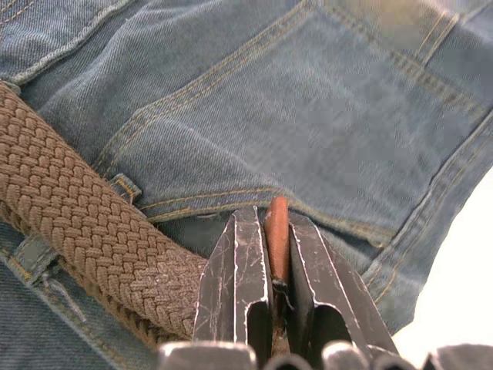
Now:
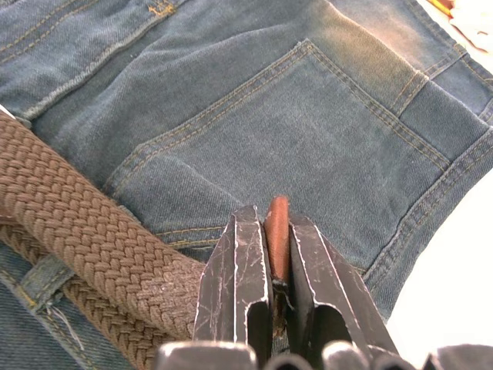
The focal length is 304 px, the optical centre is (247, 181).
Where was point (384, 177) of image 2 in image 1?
[411, 133]
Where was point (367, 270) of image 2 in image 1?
[397, 235]
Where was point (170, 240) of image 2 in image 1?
[173, 208]
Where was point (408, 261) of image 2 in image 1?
[443, 224]
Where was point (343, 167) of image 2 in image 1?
[364, 124]
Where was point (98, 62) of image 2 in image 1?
[91, 27]
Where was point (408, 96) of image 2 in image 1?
[435, 42]
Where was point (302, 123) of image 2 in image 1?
[315, 80]
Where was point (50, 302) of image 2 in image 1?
[46, 274]
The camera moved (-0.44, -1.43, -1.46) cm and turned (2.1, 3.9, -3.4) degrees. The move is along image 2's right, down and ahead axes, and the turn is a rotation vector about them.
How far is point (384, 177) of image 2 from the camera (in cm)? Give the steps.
Match in image 1: (411, 133)
Lens distortion: small
Corrected for the turn = (411, 133) rotated by (-2.1, -3.9, 3.4) degrees = (387, 155)
Disparity in y = 155 - 177 = -22 px
Pixels from centre = 155 - 181 = -26 px
Depth = (focal length * move down - pixels from centre * move ahead) / disparity = (304 * (-1.43) - (-26) * (-1.46)) / (-22) = (-434.72 - 37.96) / (-22) = -472.68 / (-22) = 21.5 cm
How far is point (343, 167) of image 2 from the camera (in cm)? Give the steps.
Match in image 1: (364, 124)
Lens distortion: small
Corrected for the turn = (364, 124) rotated by (-2.1, -3.9, 3.4) degrees = (343, 143)
Disparity in y = 143 - 167 = -24 px
Pixels from centre = 143 - 181 = -38 px
Depth = (focal length * move down - pixels from centre * move ahead) / disparity = (304 * (-1.43) - (-38) * (-1.46)) / (-24) = (-434.72 - 55.48) / (-24) = -490.2 / (-24) = 20.4 cm
